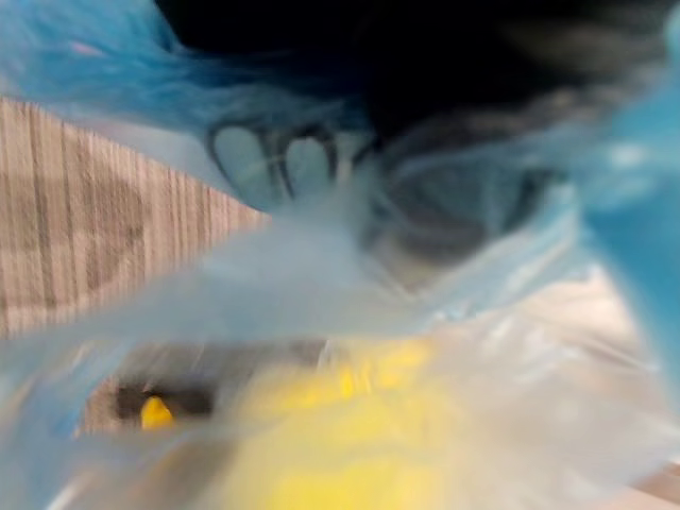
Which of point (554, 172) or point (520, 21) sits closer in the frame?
point (520, 21)

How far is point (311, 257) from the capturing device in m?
0.124

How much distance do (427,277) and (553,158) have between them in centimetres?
5.6

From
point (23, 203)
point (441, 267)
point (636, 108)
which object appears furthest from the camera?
point (23, 203)

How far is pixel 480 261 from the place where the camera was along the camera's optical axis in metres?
0.120

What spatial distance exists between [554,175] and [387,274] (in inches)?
2.50

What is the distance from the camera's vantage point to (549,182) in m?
0.104

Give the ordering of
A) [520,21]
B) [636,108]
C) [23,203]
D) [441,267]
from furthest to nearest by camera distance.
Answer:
[23,203] → [441,267] → [636,108] → [520,21]

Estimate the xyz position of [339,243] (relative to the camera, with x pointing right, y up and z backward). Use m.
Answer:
(-0.004, 0.008, -0.115)

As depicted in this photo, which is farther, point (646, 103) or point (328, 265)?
point (328, 265)

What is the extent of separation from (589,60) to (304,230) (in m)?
0.088

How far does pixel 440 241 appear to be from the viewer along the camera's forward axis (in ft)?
0.359

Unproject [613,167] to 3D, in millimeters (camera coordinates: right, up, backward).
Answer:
(88, 32, -106)

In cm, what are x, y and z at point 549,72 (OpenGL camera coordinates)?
(4.9, 4.7, -7.9)

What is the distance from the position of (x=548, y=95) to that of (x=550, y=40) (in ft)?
0.127

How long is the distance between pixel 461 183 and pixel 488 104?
0.027 metres

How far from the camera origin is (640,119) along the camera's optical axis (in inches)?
3.52

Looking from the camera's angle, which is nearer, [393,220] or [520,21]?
[520,21]

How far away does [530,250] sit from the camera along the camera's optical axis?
0.395 ft

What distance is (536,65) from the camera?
7.3 centimetres

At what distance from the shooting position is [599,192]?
11.3 centimetres

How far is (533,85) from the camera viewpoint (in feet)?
0.300

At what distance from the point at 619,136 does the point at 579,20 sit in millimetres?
54
